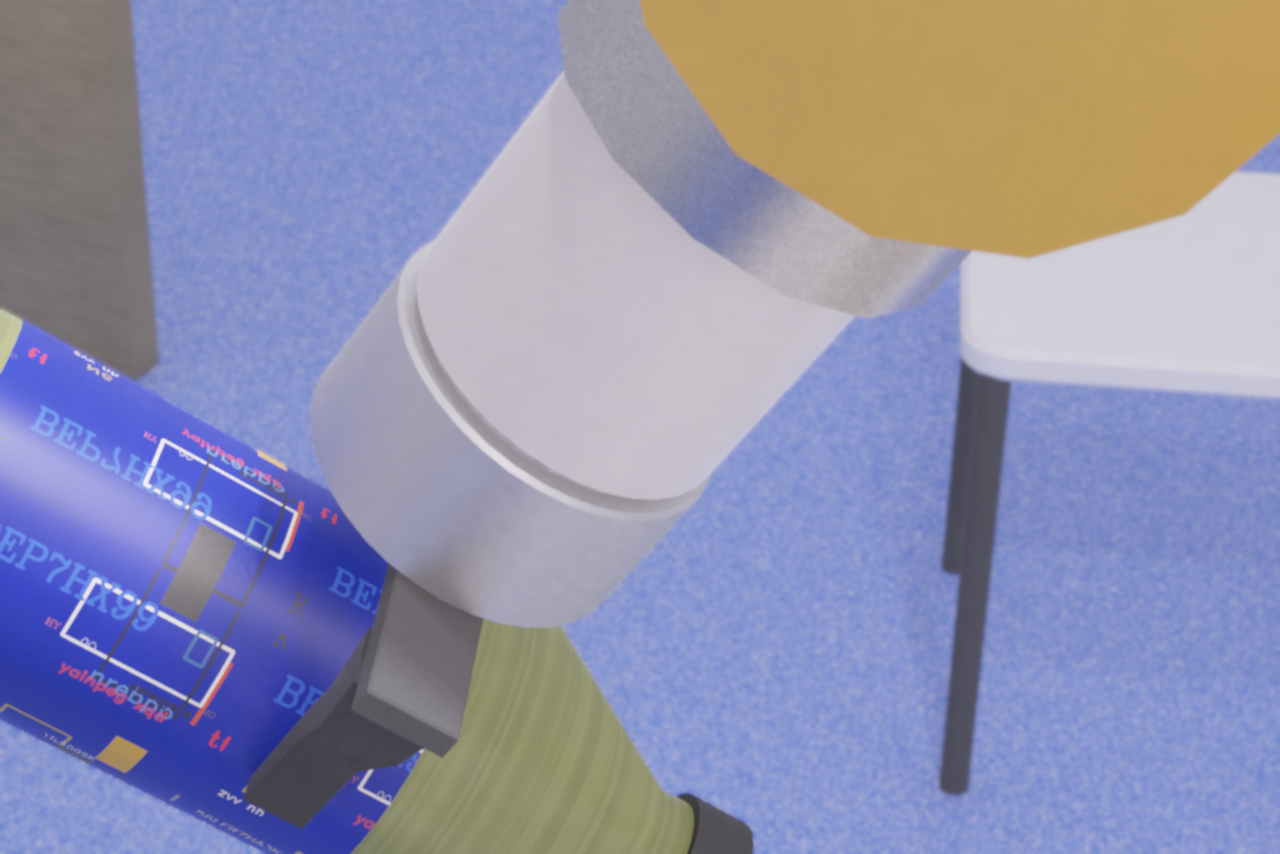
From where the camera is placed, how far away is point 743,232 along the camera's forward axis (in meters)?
0.37

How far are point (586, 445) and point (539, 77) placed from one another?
3.50 meters

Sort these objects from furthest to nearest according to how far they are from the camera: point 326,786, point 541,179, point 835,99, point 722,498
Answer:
1. point 722,498
2. point 326,786
3. point 541,179
4. point 835,99

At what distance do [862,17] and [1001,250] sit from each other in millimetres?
37

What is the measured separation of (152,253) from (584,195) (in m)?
2.97

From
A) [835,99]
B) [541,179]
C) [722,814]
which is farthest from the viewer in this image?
[722,814]

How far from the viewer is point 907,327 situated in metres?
3.14

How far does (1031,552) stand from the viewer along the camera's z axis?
268.4 cm

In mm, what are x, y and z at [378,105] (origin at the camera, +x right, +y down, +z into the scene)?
(-387, -476, 3745)

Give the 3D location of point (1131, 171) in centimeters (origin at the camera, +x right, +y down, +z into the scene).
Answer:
(6.4, -3.3, 32.9)

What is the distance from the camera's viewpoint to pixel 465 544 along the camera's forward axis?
415 millimetres

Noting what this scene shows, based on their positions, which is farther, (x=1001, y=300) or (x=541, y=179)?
(x=1001, y=300)

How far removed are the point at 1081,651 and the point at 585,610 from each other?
214.1cm

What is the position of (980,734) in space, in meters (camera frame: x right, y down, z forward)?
(0.322, 0.291, 2.395)

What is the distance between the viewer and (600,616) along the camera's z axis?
8.392 ft

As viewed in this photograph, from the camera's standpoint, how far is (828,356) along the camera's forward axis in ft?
10.07

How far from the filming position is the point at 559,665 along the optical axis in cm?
47.3

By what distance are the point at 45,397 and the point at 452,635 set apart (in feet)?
0.28

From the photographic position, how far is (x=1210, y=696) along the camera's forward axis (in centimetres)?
245.8

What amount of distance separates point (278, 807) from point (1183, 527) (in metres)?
2.38

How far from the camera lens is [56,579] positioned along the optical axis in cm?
43.4

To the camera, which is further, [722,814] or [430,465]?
[722,814]
